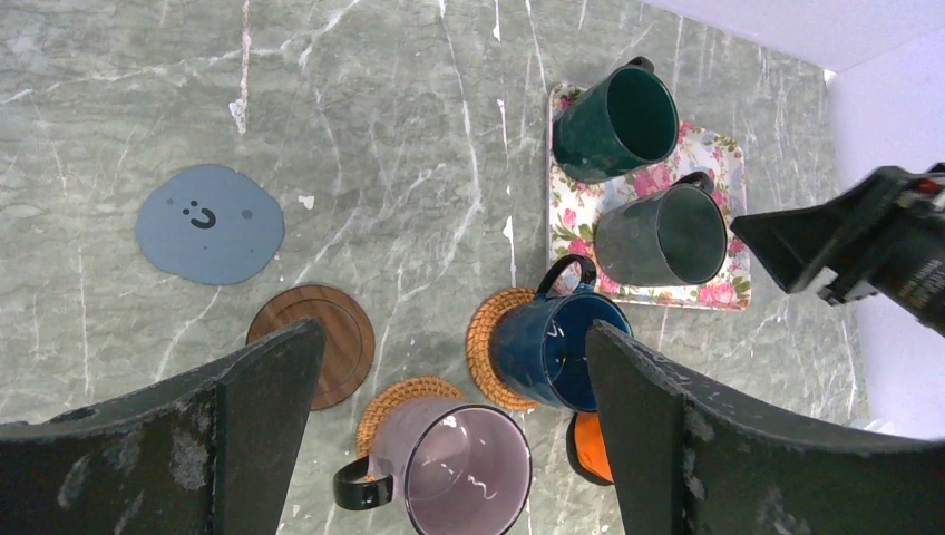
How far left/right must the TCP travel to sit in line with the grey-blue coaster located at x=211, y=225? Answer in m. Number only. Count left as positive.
+0.175
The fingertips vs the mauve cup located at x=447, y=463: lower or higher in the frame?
Higher.
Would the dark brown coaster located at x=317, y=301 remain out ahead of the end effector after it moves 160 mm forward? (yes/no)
No.
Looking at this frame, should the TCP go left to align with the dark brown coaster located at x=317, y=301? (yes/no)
Yes.
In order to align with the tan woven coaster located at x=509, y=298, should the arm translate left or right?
right
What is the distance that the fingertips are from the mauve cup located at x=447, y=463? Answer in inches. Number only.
10.3
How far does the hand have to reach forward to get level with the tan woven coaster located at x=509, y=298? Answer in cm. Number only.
17.2
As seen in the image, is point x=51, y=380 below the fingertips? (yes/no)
Yes.
